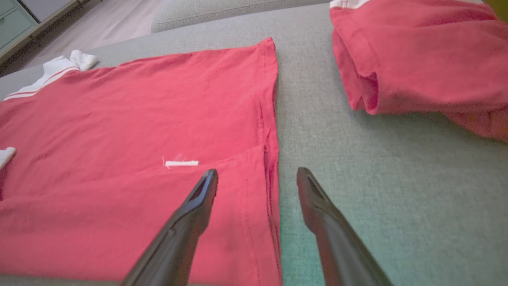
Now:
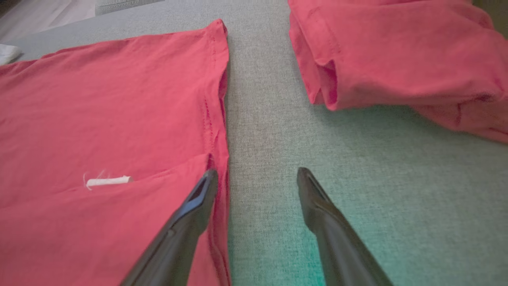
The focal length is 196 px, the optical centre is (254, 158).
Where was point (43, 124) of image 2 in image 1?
[123, 118]
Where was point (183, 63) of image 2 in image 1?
[238, 74]
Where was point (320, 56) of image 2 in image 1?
[362, 68]
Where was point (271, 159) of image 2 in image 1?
[314, 155]
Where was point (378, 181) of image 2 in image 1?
[413, 178]
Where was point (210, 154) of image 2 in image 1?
[265, 146]
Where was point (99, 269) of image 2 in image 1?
hidden
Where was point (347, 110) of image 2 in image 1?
[385, 116]
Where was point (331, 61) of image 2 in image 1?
[374, 73]
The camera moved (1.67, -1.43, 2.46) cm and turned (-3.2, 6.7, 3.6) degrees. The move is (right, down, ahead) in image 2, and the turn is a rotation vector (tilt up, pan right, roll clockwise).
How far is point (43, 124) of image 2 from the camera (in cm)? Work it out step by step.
In image 1: (123, 118)
Lens distortion: too large to triangulate
Estimated depth ~ 15.8 cm
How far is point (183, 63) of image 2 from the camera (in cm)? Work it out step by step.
In image 1: (238, 74)
Lens distortion: small
With the camera's turn undone = (238, 74) rotated by (3.2, -6.7, -3.6) degrees = (208, 61)
Disparity in x = 208 - 183 = 25 px
Pixels from centre = 208 - 254 = -46 px
Depth = (focal length * move right - pixels from centre * move ahead) / disparity = (196 * 1.67 - (-46) * 2.46) / 25 = (327.32 - (-113.16)) / 25 = 440.48 / 25 = 17.6 cm
